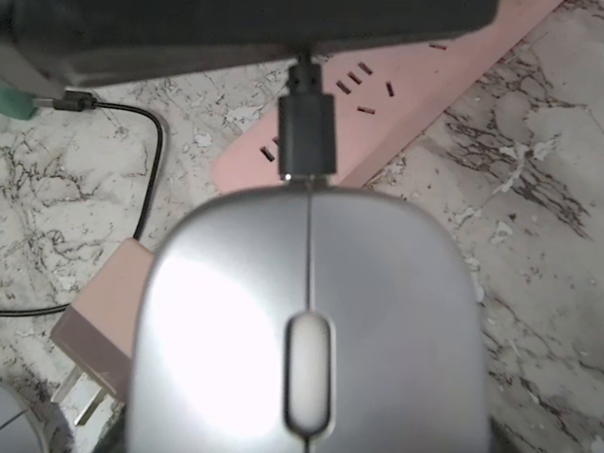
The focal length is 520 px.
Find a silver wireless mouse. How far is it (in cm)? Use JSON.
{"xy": [306, 418], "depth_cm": 7.4}
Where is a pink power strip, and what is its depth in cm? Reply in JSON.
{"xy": [393, 88], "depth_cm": 21.5}
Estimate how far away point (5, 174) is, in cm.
25.5
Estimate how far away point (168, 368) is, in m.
0.076
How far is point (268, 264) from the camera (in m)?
0.079
